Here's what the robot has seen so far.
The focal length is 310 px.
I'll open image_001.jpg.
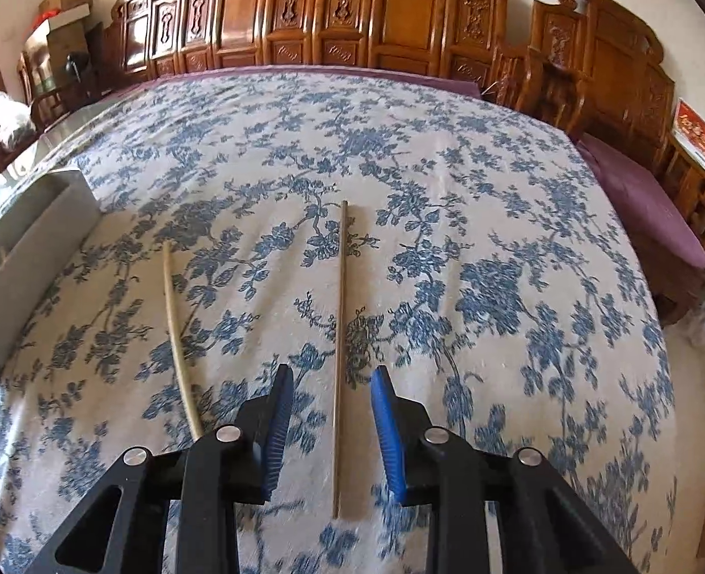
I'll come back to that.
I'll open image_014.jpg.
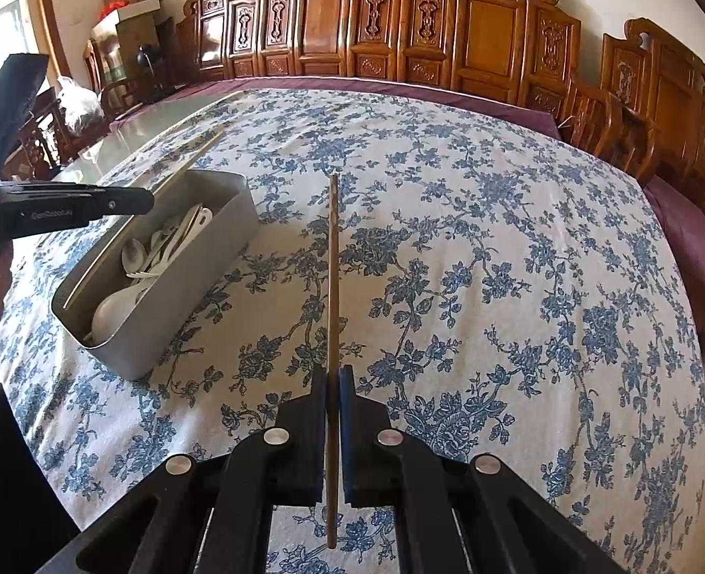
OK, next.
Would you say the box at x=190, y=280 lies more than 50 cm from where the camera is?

No.

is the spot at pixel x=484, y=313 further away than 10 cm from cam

Yes.

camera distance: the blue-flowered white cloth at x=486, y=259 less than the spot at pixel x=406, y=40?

Yes.

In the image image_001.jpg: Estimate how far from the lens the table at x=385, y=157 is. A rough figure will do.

The estimated depth of the table at x=385, y=157 from the camera is 29 cm.

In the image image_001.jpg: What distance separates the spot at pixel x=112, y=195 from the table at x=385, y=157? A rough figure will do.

The segment joining the spot at pixel x=112, y=195 and the table at x=385, y=157 has a length of 29 cm.

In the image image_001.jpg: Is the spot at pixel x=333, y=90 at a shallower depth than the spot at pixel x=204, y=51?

Yes.

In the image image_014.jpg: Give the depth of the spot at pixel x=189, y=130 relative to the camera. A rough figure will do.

The spot at pixel x=189, y=130 sits 53 cm from the camera.

